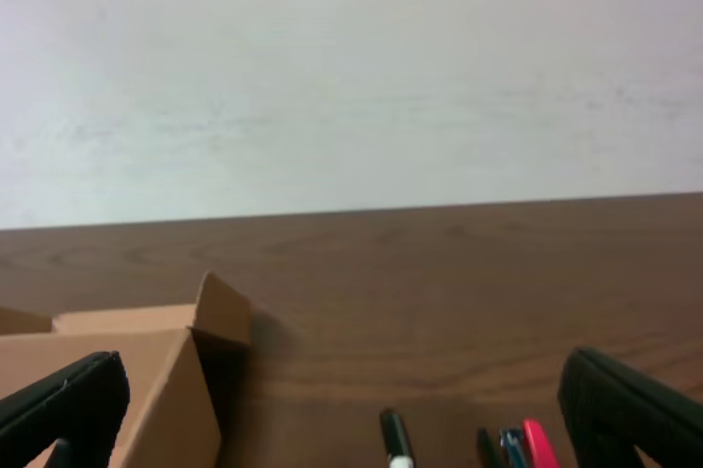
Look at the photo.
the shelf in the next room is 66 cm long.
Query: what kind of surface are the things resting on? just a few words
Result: a brown wood-grain surface
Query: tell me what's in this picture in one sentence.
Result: an open cardboard box sits on the left of a brown wooden table, with a few marker-like items near the bottom, a pale wall behind, and dark gripper fingers at both lower corners.
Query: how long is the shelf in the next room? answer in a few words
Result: 66 cm
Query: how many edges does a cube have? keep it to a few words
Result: twelve edges
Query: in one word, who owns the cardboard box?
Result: unknown
Query: Robot: what's my move to the black marker at <393, 439> in my own frame, on all axes?
Result: 3.9 centimetres to the right; 17.3 centimetres down; 12.7 centimetres forward
